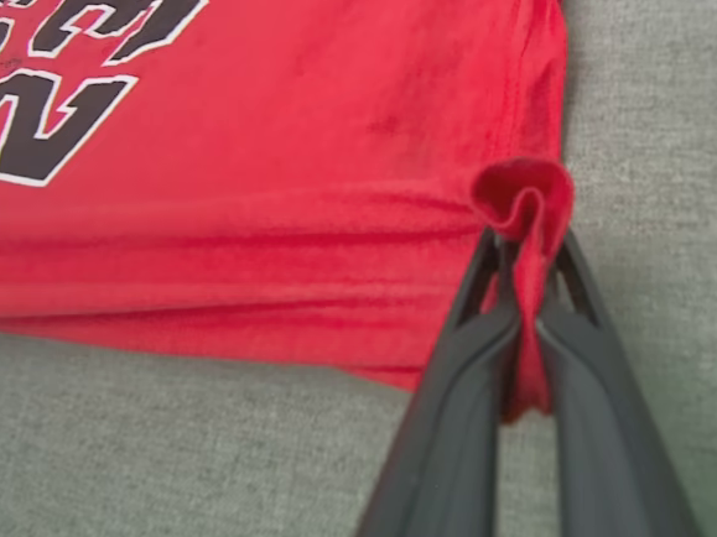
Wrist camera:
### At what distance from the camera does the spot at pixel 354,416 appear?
approximately 13.0 centimeters

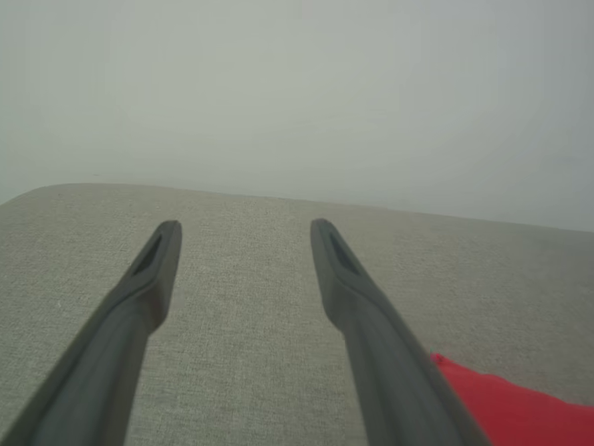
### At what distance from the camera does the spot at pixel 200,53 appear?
approximately 53.1 centimeters

